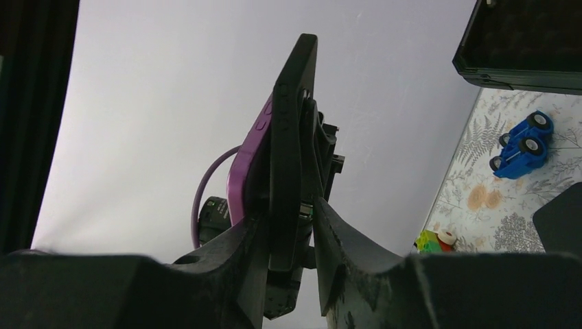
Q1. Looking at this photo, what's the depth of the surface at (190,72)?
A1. 70.5 centimetres

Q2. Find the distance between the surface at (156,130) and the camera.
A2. 73.3 centimetres

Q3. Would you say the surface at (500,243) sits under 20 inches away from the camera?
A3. Yes

